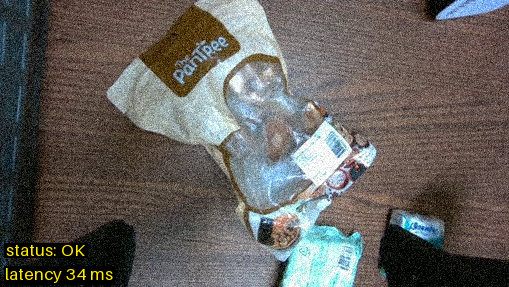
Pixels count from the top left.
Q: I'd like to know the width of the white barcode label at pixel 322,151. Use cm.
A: 4.8 cm
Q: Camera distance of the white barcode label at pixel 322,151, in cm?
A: 23.1 cm
